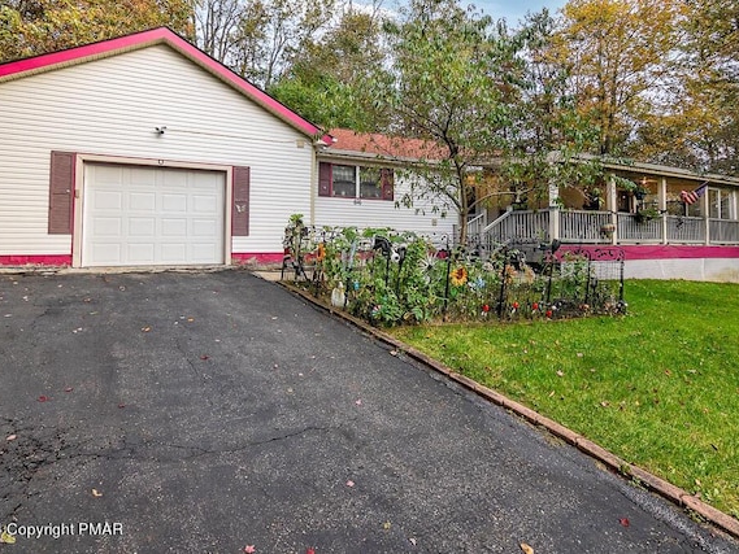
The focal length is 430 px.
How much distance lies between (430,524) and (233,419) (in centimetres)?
163

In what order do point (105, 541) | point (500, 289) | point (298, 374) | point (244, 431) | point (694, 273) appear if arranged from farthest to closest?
point (694, 273) > point (500, 289) > point (298, 374) > point (244, 431) > point (105, 541)

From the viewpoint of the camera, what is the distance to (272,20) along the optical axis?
2269 cm

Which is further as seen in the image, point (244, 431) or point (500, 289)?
point (500, 289)

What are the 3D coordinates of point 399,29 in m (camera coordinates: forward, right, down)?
(7.85, 0.55, -4.57)

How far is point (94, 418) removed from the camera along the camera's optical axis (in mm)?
3016

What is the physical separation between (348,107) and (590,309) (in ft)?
18.8

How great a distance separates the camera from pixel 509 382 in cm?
417

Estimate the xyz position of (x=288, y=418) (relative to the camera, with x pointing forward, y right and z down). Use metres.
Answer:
(3.20, -0.61, 1.07)

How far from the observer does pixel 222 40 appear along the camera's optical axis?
74.3ft

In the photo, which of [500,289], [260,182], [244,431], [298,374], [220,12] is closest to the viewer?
[244,431]

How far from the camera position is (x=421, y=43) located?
282 inches

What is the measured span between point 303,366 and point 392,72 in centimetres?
597

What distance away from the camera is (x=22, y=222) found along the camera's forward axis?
8.53 m

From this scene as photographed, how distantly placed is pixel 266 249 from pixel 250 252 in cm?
44

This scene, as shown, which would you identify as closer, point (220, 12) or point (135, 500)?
point (135, 500)

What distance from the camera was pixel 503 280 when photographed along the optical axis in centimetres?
669

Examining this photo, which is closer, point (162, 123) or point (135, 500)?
point (135, 500)

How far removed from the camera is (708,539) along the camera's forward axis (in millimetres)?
2278

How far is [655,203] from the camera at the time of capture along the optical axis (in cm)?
1626

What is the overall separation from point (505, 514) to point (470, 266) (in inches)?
172

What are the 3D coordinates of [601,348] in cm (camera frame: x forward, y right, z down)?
(555, 301, 93)

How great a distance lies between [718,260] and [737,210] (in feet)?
8.69
